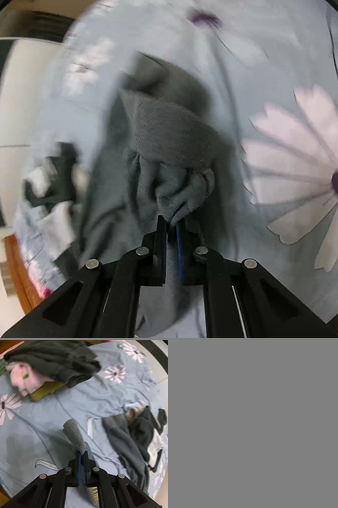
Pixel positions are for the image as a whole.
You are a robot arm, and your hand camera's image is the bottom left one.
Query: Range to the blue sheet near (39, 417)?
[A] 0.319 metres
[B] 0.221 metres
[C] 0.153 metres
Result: [B] 0.221 metres
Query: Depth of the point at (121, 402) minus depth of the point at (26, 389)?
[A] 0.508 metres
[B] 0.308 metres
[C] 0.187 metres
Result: [C] 0.187 metres
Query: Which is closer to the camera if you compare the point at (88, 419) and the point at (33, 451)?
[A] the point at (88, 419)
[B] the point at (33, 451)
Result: [B] the point at (33, 451)
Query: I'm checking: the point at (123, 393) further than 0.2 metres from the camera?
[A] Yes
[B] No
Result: [A] Yes
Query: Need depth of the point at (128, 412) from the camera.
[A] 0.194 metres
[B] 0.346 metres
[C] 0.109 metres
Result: [B] 0.346 metres
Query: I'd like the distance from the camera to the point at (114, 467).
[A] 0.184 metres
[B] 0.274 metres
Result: [B] 0.274 metres
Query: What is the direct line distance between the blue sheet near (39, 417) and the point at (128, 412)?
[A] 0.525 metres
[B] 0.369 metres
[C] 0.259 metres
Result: [B] 0.369 metres
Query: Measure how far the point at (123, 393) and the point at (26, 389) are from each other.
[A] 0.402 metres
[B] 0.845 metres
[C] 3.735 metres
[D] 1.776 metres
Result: [A] 0.402 metres
